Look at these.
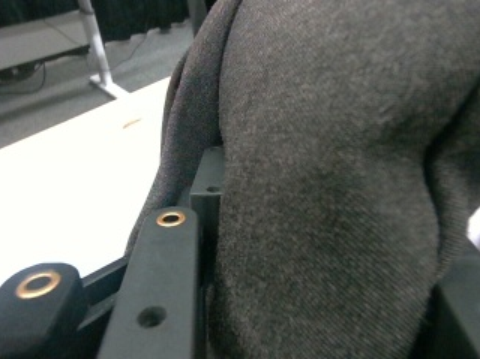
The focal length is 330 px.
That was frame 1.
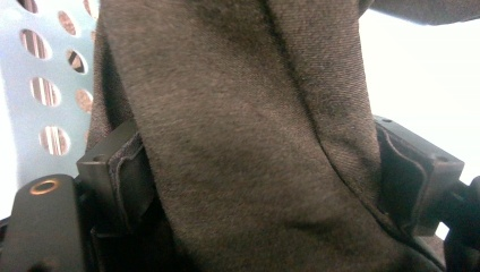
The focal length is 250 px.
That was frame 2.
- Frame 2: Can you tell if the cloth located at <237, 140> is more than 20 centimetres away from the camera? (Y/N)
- N
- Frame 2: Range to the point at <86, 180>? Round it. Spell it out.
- Seven centimetres
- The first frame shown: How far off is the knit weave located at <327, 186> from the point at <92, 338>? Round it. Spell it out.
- Five centimetres
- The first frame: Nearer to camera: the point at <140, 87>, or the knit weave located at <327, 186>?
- The knit weave located at <327, 186>
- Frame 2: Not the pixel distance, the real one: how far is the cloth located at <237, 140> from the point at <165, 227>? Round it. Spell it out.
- Four centimetres
